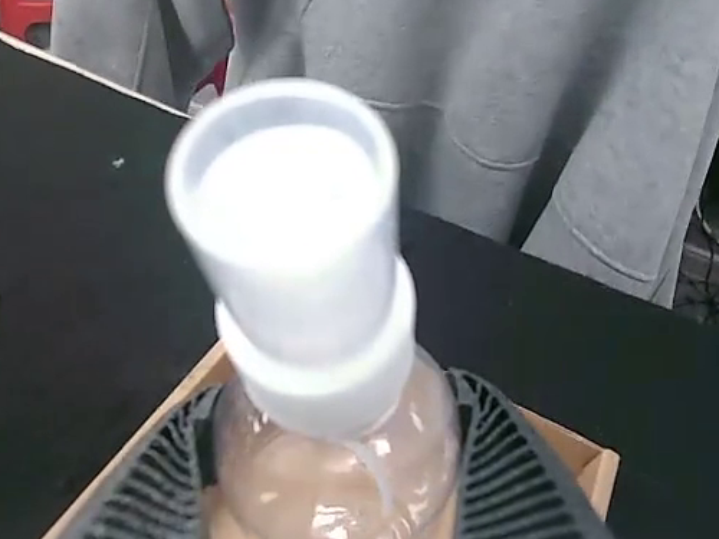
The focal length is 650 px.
What is the distance between the spot at (157, 299) and the spot at (650, 417), measured point to point in millimetres?
=> about 240 mm
need distance the spot at (621, 339) to the spot at (619, 36)
Answer in millimetres.
=> about 212 mm
Give the 3D distance separating the spot at (485, 46) and the spot at (328, 334). Answer in millimetres.
=> about 424 mm
Estimate how far from the lens the spot at (621, 339) is. Answer in millimetres.
=> about 326 mm
Find the depth of the spot at (485, 46). Answer in millimetres.
=> about 459 mm
Is it the spot at (157, 299) or the spot at (328, 334) that's closer to the camera?
=> the spot at (328, 334)
depth of the spot at (35, 510)
Answer in millimetres.
=> about 253 mm
distance camera the spot at (650, 417)
Answer in millimetres.
=> about 300 mm
